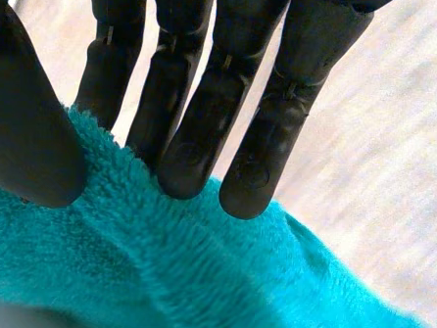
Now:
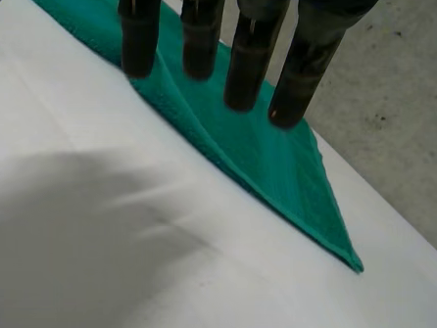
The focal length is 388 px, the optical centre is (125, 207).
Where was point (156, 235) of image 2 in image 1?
out of view
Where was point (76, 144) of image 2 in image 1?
out of view
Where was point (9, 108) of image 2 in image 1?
out of view
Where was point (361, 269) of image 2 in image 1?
out of view
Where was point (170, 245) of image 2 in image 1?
out of view
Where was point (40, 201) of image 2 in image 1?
out of view
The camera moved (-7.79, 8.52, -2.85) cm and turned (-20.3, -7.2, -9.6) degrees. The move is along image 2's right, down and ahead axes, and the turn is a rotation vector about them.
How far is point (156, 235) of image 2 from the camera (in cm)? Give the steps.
Same point in image 1: out of view, so can't triangulate
Estimated depth ≈ 21.0 cm
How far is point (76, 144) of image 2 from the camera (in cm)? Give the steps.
Same point in image 1: out of view, so can't triangulate
Estimated depth ≈ 22.5 cm
